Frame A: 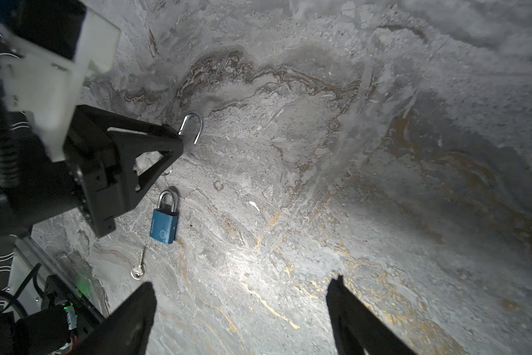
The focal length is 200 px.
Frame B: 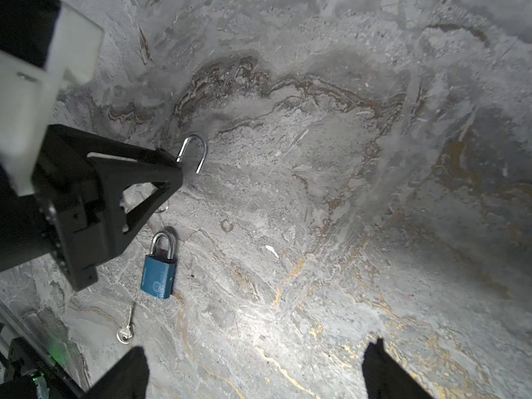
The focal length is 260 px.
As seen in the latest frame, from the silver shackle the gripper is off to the right.
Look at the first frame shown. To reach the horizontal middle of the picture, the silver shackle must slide right.
